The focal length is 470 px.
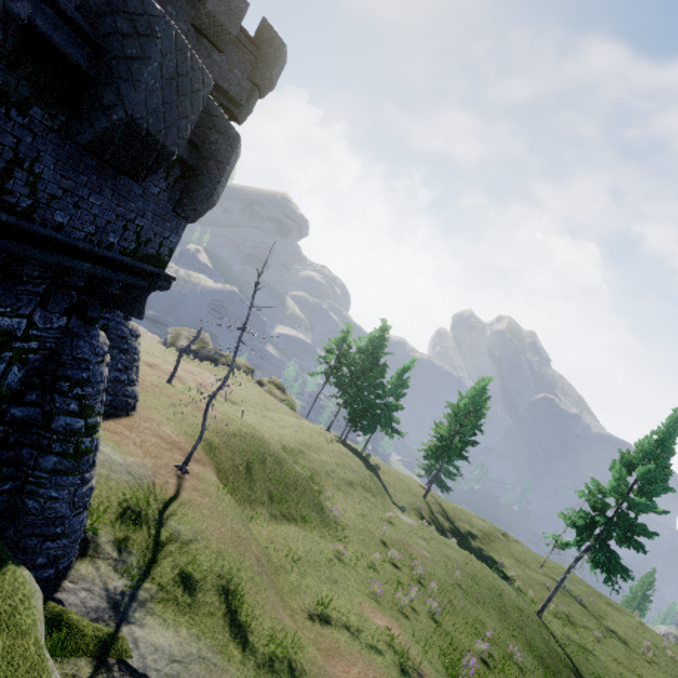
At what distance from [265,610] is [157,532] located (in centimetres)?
355

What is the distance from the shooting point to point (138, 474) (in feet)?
46.3

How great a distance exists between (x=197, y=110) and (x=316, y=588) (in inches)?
611

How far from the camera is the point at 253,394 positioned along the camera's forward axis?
50.3 m

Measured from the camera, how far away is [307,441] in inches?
1393

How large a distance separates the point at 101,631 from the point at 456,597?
67.4ft

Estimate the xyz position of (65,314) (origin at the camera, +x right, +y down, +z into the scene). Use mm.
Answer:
(-4968, -433, 8175)

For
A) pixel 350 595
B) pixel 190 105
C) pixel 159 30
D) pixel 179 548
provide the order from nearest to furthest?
pixel 159 30 → pixel 190 105 → pixel 179 548 → pixel 350 595

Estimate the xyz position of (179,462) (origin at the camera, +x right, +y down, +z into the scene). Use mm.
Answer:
(-5916, 4559, 16839)

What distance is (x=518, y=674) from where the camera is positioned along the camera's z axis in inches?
792

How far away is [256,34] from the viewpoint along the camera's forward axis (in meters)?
17.8

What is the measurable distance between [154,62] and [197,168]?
9.94ft

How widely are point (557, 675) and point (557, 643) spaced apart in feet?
11.0

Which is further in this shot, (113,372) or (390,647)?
(113,372)

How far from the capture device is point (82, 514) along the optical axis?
9.29m

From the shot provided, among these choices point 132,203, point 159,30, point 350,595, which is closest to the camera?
point 159,30

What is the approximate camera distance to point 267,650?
1095 centimetres

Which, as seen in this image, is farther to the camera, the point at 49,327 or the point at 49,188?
the point at 49,327

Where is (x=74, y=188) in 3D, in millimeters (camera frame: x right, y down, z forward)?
(-3766, -2119, 6452)

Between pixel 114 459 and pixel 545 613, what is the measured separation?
32244 millimetres

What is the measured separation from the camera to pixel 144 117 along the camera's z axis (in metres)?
6.06

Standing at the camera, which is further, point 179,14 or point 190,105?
point 179,14

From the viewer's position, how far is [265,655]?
10788mm
